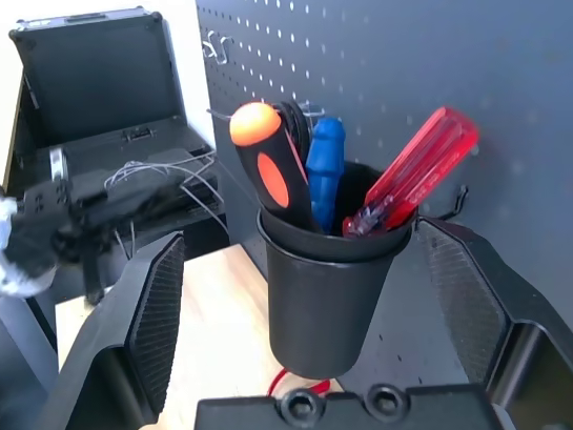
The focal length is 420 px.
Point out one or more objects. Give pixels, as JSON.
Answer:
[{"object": "orange-and-black screwdriver", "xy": [274, 171]}]

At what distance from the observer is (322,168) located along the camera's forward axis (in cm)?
21.1

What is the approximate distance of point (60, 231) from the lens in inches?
11.41

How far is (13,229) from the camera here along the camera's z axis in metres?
0.280

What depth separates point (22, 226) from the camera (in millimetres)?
282

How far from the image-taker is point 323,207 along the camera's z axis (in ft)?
0.713
